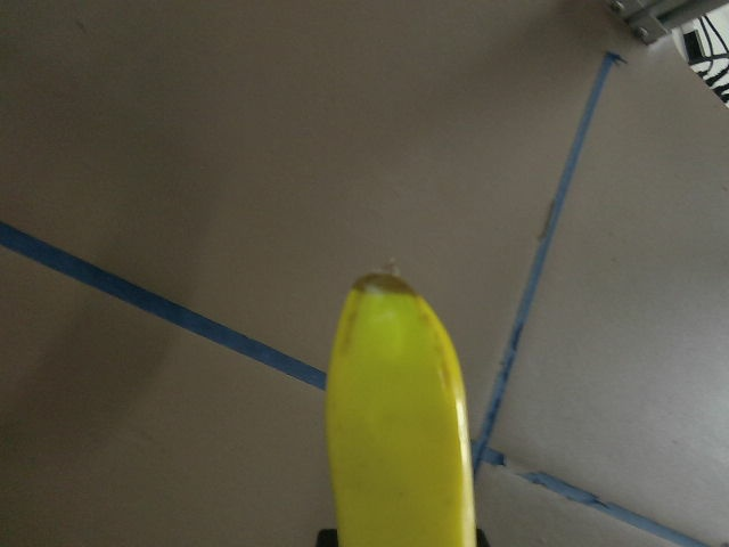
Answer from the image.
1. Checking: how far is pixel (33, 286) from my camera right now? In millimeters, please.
274 mm
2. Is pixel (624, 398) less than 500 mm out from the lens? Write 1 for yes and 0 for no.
1
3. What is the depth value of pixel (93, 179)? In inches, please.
11 in
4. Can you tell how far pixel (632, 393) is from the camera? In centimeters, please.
41 cm
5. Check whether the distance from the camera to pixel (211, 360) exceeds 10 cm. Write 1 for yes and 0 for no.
1
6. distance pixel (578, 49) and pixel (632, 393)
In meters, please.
0.27 m
